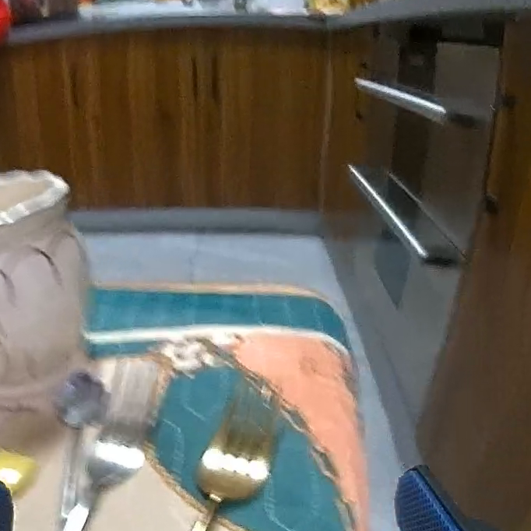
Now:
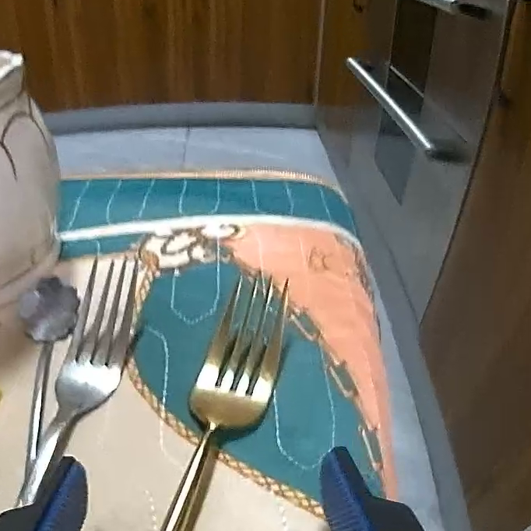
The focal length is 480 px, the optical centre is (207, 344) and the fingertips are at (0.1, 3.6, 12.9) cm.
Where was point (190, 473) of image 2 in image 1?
out of view
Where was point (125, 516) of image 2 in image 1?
out of view
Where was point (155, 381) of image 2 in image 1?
[170, 462]
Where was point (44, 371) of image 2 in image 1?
[74, 450]
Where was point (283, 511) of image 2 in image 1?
out of view
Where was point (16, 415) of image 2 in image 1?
[50, 484]
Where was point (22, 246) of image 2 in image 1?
[59, 345]
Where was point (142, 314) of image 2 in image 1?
[160, 409]
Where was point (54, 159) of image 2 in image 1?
[87, 270]
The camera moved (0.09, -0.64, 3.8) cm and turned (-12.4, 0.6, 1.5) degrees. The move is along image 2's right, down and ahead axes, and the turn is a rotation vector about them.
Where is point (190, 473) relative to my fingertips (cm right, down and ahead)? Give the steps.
In image 1: out of view, so can't triangulate
Depth by eye ≈ 14.2 cm
Right of the camera = (x − centre x) × depth / focal length = (190 − 207) × 14.2 / 480 = -0.5 cm
Down from the camera = (y − centre y) × depth / focal length = (473 − 344) × 14.2 / 480 = 3.8 cm
From the fingertips = (right, down, depth) − fingertips = (-0.5, 3.8, 14.2) − (0.1, 3.6, 12.9) = (-0.6, 0.2, 1.3) cm
If I closed now, would that point be between the fingertips? maybe
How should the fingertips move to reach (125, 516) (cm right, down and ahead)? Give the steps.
In image 1: out of view, so can't triangulate
Depth by eye ≈ 13.5 cm
Right of the camera ≈ -2.4 cm
Down from the camera ≈ 5.1 cm
From the fingertips = (right, down, depth) − fingertips = (-2.4, 5.1, 13.5) − (0.1, 3.6, 12.9) = (-2.5, 1.5, 0.6) cm
If I closed now, would that point be between the fingertips? maybe
